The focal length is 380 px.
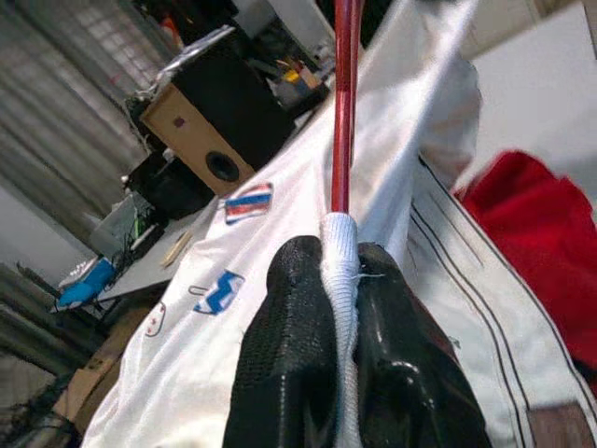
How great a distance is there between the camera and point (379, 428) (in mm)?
60

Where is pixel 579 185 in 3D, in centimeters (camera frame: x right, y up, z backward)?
(24.2, 3.4, -32.5)

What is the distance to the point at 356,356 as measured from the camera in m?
0.07

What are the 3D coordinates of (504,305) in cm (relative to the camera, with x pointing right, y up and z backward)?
(11.8, -4.7, -21.8)

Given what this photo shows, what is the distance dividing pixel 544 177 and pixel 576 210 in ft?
0.16

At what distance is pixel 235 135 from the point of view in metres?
1.04

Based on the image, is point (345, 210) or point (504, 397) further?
point (504, 397)

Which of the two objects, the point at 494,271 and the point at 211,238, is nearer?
the point at 494,271

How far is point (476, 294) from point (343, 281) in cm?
18.6

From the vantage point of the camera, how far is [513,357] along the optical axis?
19.5 cm

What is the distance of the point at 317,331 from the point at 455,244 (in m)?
0.23

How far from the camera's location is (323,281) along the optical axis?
0.239ft

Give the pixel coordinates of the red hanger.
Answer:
[342,112]

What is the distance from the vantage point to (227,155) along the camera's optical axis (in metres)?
1.07

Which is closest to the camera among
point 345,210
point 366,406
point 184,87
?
point 366,406

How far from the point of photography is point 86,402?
1184 mm

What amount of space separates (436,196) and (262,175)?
0.14m

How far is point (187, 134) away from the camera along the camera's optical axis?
1.08 metres
